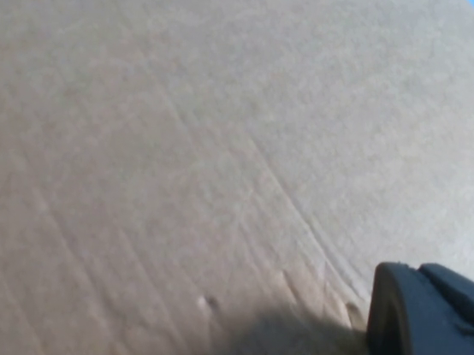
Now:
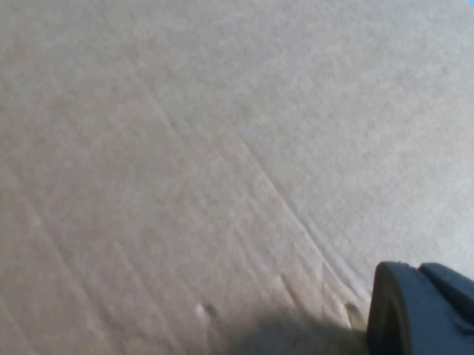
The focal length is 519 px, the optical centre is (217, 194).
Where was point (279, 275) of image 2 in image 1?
[281, 271]
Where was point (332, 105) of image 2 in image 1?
[340, 107]
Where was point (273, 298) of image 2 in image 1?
[275, 293]
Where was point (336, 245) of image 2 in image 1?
[339, 245]
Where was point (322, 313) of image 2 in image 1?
[323, 311]
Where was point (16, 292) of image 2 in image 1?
[20, 274]
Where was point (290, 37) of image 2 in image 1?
[301, 37]
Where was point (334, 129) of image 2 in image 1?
[341, 131]
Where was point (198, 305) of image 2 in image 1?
[201, 297]
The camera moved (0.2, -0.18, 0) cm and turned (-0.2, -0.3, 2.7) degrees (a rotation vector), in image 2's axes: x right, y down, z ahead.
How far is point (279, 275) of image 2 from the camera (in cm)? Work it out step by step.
Match in image 1: (281, 271)
Lens distortion: small
Corrected for the turn = (281, 271) rotated by (0.2, 0.3, -2.7) degrees = (287, 266)
Shift in y = 266 - 275 = -9 px, too small to triangulate
Depth by eye ~ 11.5 cm
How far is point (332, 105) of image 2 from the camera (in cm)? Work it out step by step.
Match in image 1: (340, 107)
Lens distortion: small
Corrected for the turn = (340, 107) rotated by (0.2, 0.3, -2.7) degrees = (339, 99)
Shift in x = 339 - 332 = 7 px, too small to triangulate
Depth by eye ~ 15.9 cm
